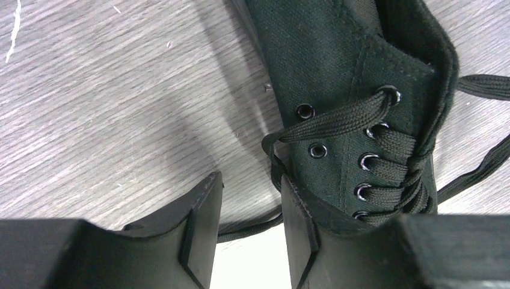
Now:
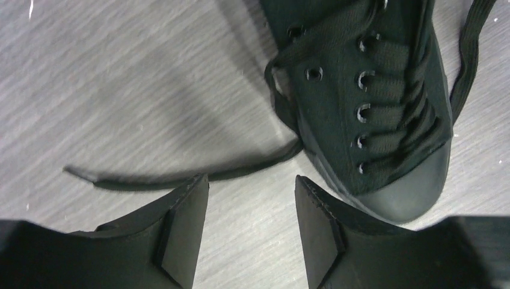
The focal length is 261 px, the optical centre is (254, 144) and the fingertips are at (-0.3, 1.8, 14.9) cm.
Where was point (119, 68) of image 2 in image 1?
[103, 123]
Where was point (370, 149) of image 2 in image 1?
[368, 223]
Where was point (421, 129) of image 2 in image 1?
[415, 210]
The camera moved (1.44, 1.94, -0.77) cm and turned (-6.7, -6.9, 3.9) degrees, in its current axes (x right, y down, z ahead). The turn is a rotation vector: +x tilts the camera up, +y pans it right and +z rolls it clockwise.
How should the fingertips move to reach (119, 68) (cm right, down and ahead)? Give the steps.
Same point in image 1: (103, 123)
Lens distortion: small
Corrected for the turn = (103, 123) rotated by (6.7, 6.9, -3.9) degrees = (139, 103)
Shift in y = 103 - 68 = 35 px
Pixels from centre = 103 - 144 = -41 px
Depth = (focal length * move down - pixels from centre * move ahead) / shift = (261 * 1.94 - (-41) * (-0.77)) / 35 = (506.34 - 31.57) / 35 = 474.77 / 35 = 13.6 cm
Right of the camera = (x - centre x) * depth / focal length = (119 - 254) * 13.6 / 261 = -7.0 cm
Down from the camera = (y - centre y) * depth / focal length = (68 - 144) * 13.6 / 261 = -4.0 cm
From the fingertips = (right, down, depth) - fingertips = (-7.0, -4.0, 13.6) - (-0.3, 1.8, 14.9) = (-6.7, -5.8, -1.3) cm
Between the fingers? no
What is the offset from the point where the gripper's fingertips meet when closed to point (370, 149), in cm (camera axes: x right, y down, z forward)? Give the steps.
Same point in image 1: (368, 223)
Lens distortion: small
Corrected for the turn = (368, 223) rotated by (6.7, 6.9, -3.9) degrees = (408, 185)
Shift in x = 408 - 370 = 38 px
Pixels from centre = 408 - 254 = 154 px
Depth = (focal length * move right - pixels from centre * move ahead) / shift = (261 * 1.44 - 154 * (-0.77)) / 38 = (375.84 - (-118.58)) / 38 = 494.42 / 38 = 13.0 cm
Right of the camera = (x - centre x) * depth / focal length = (370 - 254) * 13.0 / 261 = 5.8 cm
Down from the camera = (y - centre y) * depth / focal length = (149 - 144) * 13.0 / 261 = 0.2 cm
From the fingertips = (right, down, depth) - fingertips = (5.8, 0.2, 13.0) - (-0.3, 1.8, 14.9) = (6.1, -1.6, -1.9) cm
Between the fingers? no
